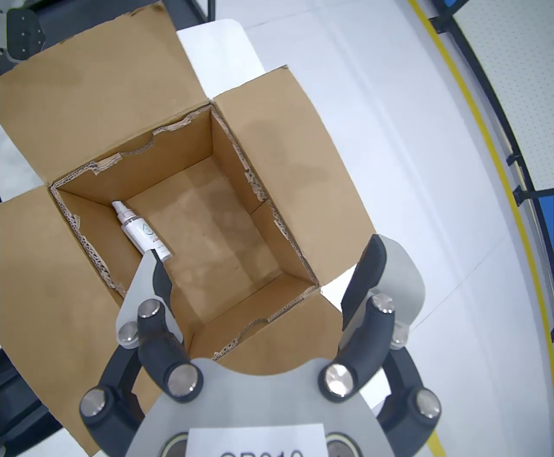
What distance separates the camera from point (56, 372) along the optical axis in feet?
0.715

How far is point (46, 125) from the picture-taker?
228mm

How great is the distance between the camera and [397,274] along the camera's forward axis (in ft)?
0.267

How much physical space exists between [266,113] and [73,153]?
9.73 inches

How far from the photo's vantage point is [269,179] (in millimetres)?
295

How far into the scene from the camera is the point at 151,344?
0.226 ft

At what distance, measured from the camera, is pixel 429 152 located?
1.381 m

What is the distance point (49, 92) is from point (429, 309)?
6.008 feet

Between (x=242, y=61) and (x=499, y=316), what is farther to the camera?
(x=499, y=316)

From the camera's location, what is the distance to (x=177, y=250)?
1.331 feet

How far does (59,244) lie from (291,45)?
149.8 centimetres

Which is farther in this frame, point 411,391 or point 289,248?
point 289,248

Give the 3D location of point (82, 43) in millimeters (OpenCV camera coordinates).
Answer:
(-223, -220, 218)

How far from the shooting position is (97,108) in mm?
242

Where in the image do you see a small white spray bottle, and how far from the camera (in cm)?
(138, 231), 35.0 cm

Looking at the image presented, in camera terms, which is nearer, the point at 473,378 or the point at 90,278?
the point at 90,278

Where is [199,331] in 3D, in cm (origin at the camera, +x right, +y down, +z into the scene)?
(-13.6, 19.4, 39.4)

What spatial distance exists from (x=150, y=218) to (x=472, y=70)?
2.404 metres
